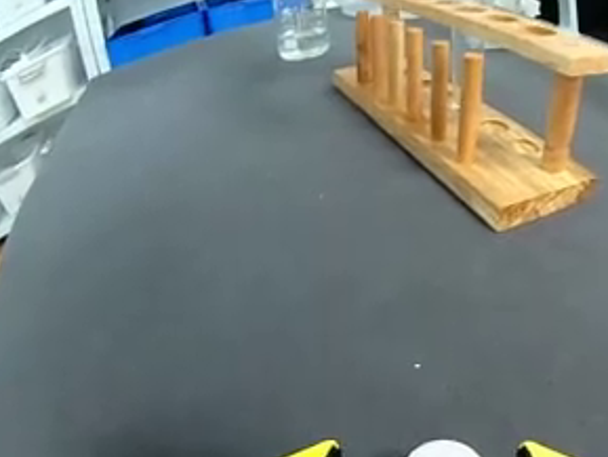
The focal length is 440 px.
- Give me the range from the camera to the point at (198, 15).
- Approx. 64.1 in.
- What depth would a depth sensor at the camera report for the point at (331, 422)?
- Approx. 5.5 in.
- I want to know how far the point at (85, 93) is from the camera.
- Approx. 24.2 in.
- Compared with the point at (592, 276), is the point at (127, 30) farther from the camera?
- Yes.
